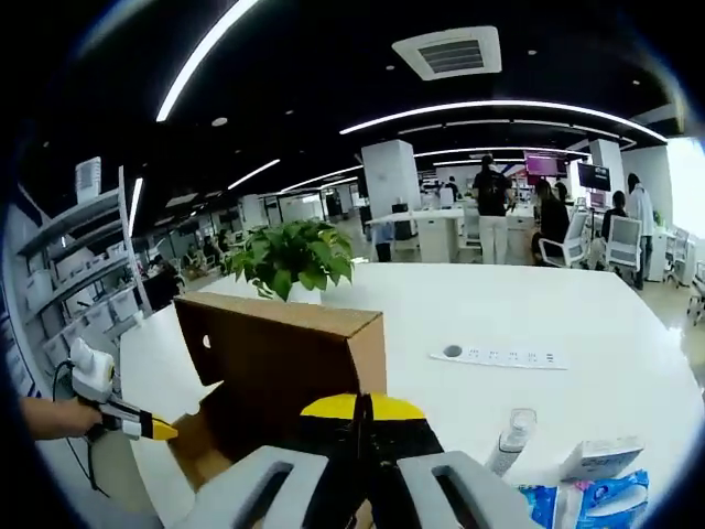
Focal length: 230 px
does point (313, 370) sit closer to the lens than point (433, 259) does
yes
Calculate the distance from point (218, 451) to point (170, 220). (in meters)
6.64 m
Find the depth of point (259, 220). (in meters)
5.49 m
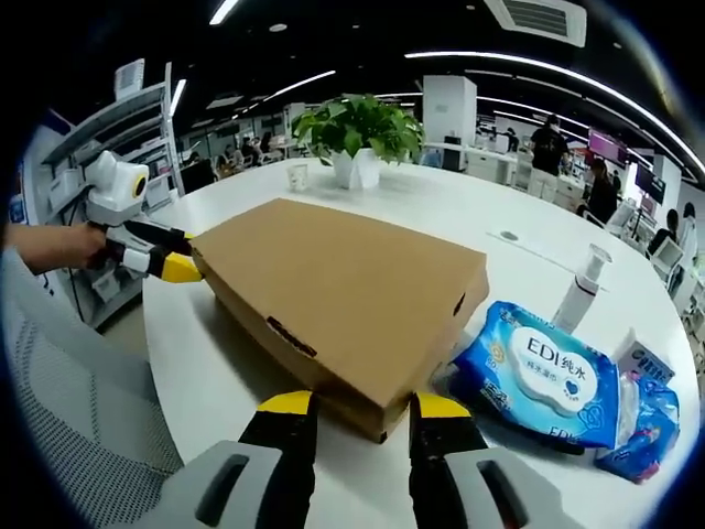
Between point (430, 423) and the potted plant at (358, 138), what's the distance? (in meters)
0.57 m
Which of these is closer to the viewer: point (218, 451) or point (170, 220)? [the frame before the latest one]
point (218, 451)
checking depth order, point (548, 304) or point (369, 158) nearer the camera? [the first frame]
point (548, 304)
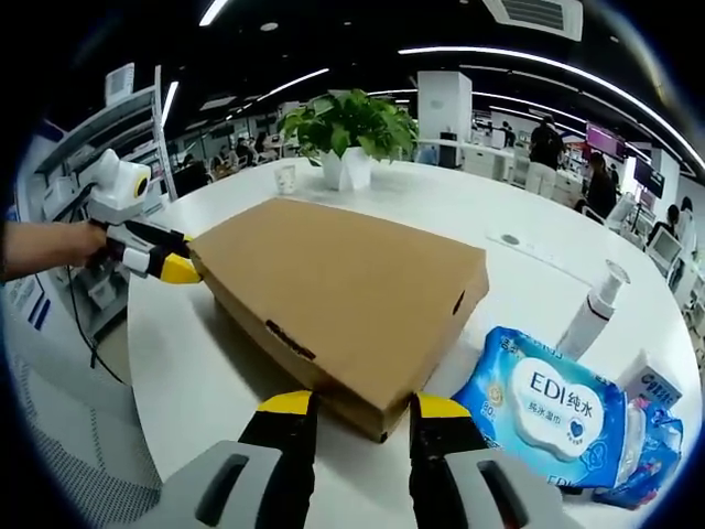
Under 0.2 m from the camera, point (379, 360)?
yes
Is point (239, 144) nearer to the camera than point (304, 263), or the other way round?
point (304, 263)
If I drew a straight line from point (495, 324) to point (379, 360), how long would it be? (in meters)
0.19 m
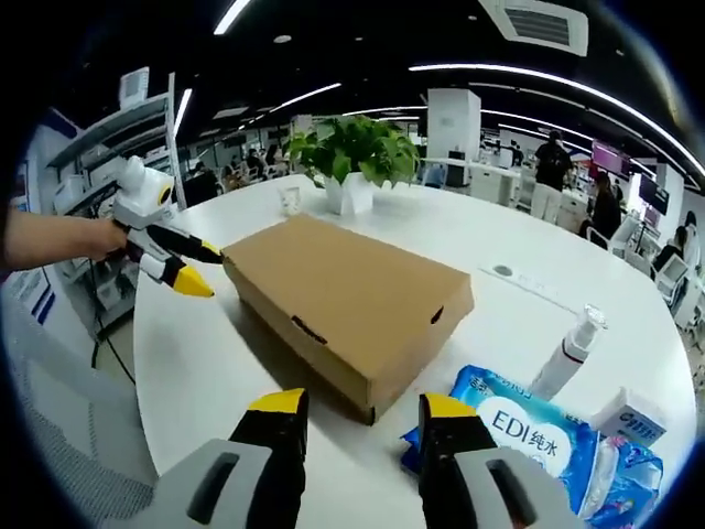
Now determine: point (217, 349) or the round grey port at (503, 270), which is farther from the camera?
the round grey port at (503, 270)
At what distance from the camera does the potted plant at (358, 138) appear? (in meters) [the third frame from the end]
0.48 m
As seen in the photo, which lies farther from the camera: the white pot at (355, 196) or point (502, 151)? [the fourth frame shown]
point (502, 151)
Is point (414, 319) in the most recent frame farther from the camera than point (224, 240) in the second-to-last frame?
no
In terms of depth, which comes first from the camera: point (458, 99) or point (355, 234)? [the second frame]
point (355, 234)
